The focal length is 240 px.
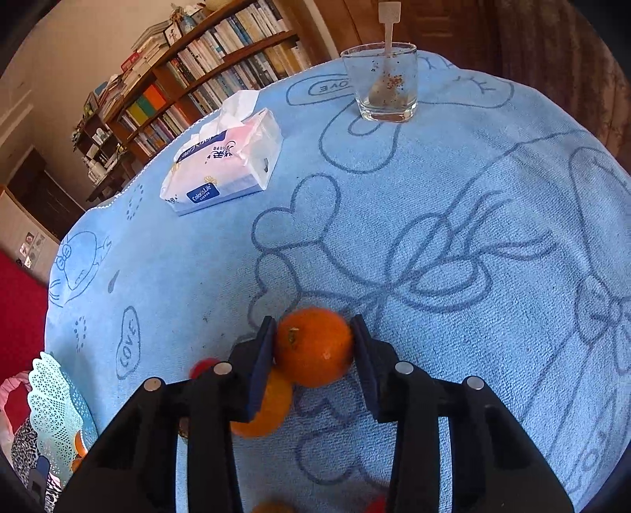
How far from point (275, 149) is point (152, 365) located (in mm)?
232

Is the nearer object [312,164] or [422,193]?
[422,193]

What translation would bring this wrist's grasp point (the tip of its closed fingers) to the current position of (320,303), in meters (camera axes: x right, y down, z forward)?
(0.003, -0.012, 0.009)

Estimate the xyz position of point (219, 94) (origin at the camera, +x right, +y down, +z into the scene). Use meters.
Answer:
(-0.507, -0.899, 1.018)

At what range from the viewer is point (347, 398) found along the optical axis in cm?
10.7

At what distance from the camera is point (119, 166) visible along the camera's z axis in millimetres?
1360

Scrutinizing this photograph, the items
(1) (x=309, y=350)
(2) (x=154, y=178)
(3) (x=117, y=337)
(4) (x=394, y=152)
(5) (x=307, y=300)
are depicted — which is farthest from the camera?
(2) (x=154, y=178)

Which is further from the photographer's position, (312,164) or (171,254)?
(171,254)

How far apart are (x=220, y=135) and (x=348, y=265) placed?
6.72 inches

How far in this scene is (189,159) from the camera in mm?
203

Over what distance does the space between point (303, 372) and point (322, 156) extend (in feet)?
0.563

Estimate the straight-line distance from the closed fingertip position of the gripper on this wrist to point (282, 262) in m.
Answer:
0.052

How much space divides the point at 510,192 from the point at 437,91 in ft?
0.530

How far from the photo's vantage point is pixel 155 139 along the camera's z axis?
135.6 cm

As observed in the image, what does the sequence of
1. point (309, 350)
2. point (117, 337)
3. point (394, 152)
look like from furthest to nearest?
point (117, 337) > point (394, 152) > point (309, 350)

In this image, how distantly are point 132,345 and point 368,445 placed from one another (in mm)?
229

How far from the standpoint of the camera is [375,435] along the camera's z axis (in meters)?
0.091

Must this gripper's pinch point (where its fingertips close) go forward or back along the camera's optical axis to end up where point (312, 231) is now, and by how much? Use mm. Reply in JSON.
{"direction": "forward", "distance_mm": 34}

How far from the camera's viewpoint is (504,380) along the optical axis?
0.078 meters

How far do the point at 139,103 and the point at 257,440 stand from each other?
1936 mm

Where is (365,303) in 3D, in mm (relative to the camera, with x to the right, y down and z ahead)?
(28, 23, 128)

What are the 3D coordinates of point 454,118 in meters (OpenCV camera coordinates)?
(0.131, -0.131, 0.169)

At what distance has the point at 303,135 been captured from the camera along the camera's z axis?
0.230m

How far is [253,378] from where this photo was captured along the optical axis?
0.075 metres

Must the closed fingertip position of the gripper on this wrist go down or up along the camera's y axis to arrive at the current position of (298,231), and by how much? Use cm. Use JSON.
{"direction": "up", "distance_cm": 5.6}

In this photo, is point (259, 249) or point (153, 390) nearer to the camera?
point (153, 390)

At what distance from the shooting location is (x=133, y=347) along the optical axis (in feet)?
0.594
